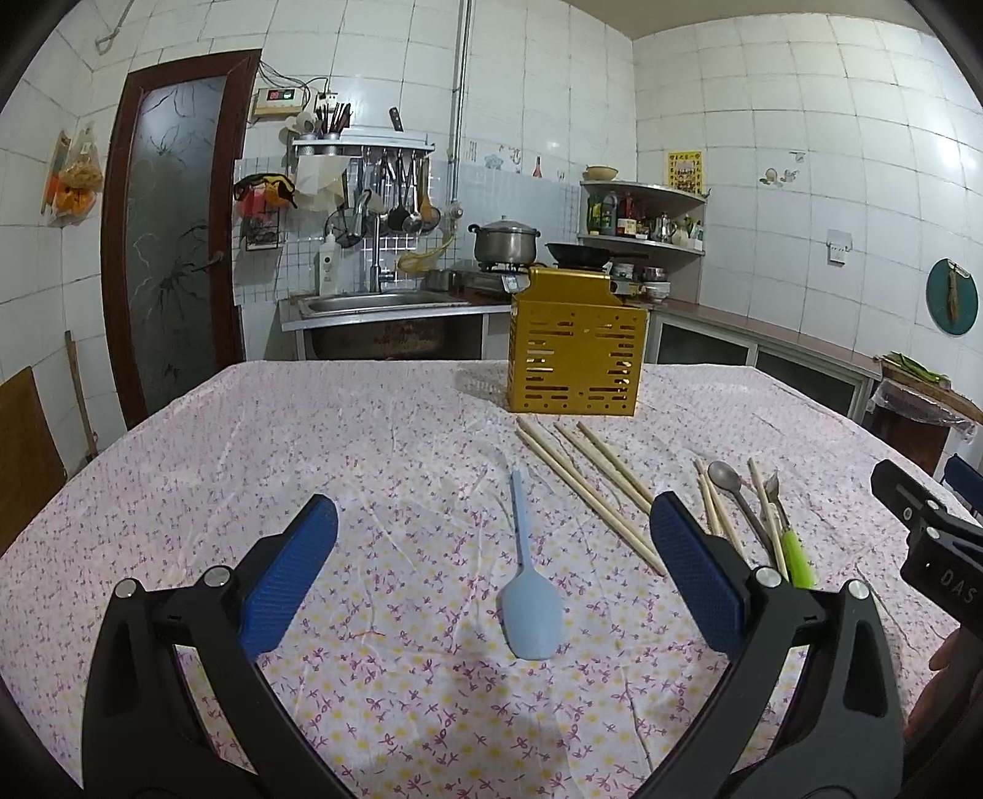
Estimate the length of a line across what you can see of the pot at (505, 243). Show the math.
True span ≈ 24.7 cm
Edge pixels: (473, 247), (537, 241)
Span in the image = √((537 − 473)² + (247 − 241)²) = 64 px
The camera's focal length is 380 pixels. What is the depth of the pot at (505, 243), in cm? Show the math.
Distance from the camera = focal length × true span ÷ span in the image = 380 × 24.7 ÷ 64 = 146.7 cm
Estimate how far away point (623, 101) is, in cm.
185.3
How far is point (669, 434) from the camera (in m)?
0.388
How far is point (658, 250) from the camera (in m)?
2.084
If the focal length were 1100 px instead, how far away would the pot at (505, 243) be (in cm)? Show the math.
Distance from the camera = focal length × true span ÷ span in the image = 1100 × 24.7 ÷ 64 = 424.5 cm
